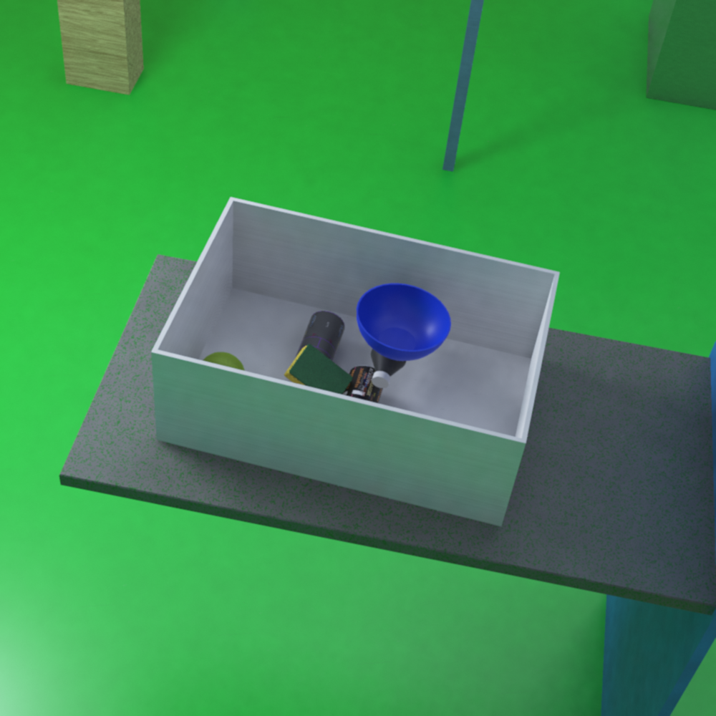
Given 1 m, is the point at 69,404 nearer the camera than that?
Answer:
no
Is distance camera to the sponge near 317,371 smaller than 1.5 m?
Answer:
no
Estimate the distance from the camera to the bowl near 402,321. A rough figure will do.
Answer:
The bowl near 402,321 sits about 2.1 m away.
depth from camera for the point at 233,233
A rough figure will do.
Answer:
It's about 2.2 m away.
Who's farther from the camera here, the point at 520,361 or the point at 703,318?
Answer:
The point at 703,318 is further.
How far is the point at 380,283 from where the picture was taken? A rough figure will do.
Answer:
2.2 m from the camera.
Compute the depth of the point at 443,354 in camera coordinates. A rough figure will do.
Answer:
Looks like 2.3 m.
